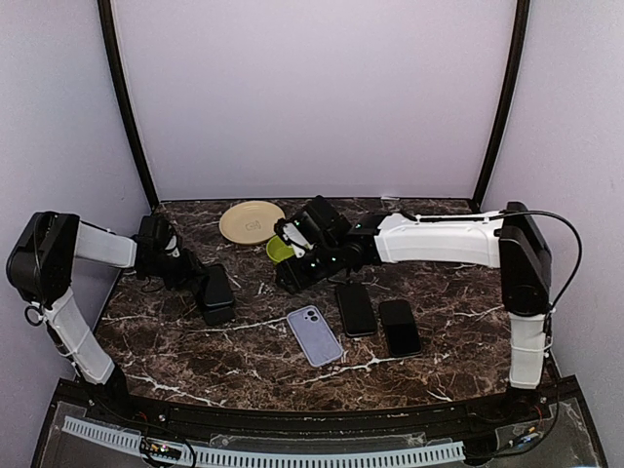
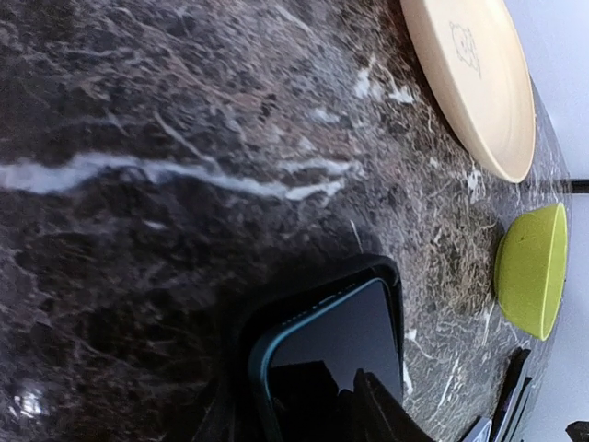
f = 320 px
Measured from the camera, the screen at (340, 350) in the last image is 0.100 meters away.
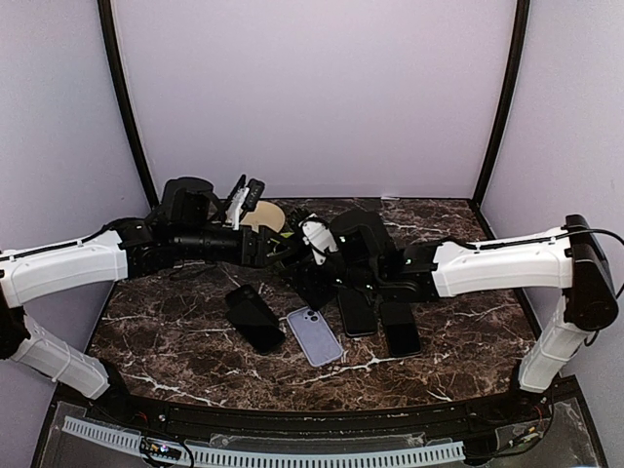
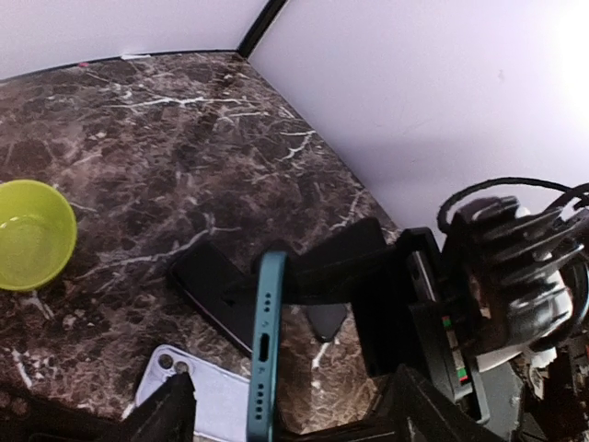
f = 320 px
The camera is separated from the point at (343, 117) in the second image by 0.120 meters.
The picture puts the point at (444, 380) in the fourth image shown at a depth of 0.110 meters.
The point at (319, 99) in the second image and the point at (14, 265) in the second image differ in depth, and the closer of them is the point at (14, 265) in the second image.
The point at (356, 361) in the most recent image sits 0.417 meters from the camera.
